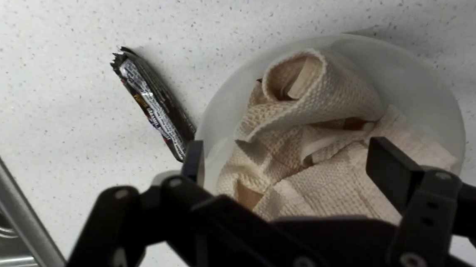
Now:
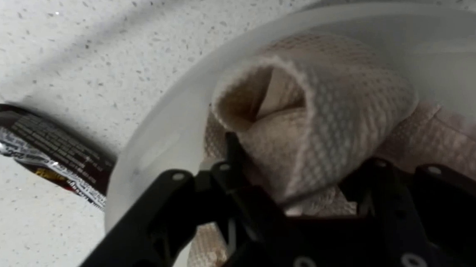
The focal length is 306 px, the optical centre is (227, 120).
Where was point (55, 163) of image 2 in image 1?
[148, 93]
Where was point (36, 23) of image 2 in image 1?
[168, 3]
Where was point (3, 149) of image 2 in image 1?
[124, 73]
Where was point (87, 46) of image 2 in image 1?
[192, 25]
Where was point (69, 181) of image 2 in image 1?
[149, 109]
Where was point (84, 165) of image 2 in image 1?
[164, 99]
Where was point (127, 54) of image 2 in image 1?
[214, 36]
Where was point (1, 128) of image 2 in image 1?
[127, 60]
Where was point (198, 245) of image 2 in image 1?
[228, 164]
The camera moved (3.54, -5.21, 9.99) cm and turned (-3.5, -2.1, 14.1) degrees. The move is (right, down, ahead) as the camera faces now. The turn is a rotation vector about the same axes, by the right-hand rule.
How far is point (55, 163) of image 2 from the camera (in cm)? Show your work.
In image 1: (148, 93)
Lens distortion: small
With the camera's turn undone = (148, 93) rotated by (3.5, 2.1, -14.1) degrees = (153, 93)
Shift in x = 153 - 55 = 98 px
Pixels from centre = 153 - 227 = -74 px
Depth = (focal length * move right - pixels from centre * move ahead) / shift = (306 * 3.54 - (-74) * 9.99) / 98 = (1083.24 - (-739.26)) / 98 = 1822.5 / 98 = 18.6 cm
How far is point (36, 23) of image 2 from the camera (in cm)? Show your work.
In image 1: (168, 3)
Lens distortion: small
With the camera's turn undone = (168, 3) rotated by (3.5, 2.1, -14.1) degrees = (149, -1)
Shift in x = 149 - 36 = 113 px
Pixels from centre = 149 - 227 = -78 px
Depth = (focal length * move right - pixels from centre * move ahead) / shift = (306 * 3.54 - (-78) * 9.99) / 113 = (1083.24 - (-779.22)) / 113 = 1862.46 / 113 = 16.5 cm
